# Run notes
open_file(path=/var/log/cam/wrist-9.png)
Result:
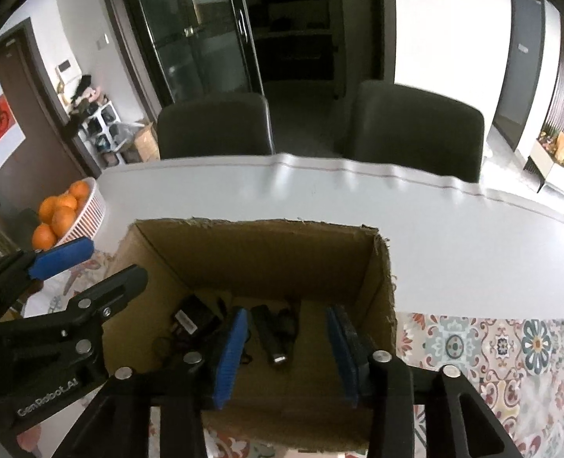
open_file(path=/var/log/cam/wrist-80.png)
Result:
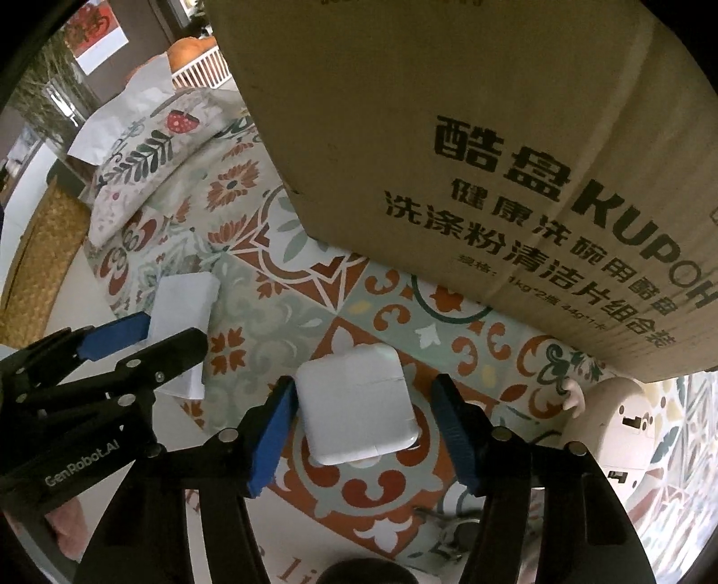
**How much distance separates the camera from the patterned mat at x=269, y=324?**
Approximately 14.7 cm.

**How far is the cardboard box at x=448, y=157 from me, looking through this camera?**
Approximately 6.0 cm.

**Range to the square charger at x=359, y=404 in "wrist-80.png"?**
Approximately 10.0 cm.

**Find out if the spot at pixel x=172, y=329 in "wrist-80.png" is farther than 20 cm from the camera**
No.

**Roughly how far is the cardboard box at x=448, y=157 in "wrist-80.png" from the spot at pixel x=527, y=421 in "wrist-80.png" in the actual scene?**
Approximately 12.4 cm.

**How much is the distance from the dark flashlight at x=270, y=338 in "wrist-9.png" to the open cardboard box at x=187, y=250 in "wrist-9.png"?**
Approximately 12.9 cm.

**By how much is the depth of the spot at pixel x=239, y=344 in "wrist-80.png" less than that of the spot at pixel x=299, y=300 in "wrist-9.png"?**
13.3 cm.

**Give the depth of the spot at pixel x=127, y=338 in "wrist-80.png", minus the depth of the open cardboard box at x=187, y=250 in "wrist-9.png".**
-10.8 cm.

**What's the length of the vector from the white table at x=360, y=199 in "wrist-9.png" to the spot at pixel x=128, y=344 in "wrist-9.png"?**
Approximately 39.2 cm.

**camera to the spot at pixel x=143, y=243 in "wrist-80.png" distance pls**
Approximately 19.0 cm.

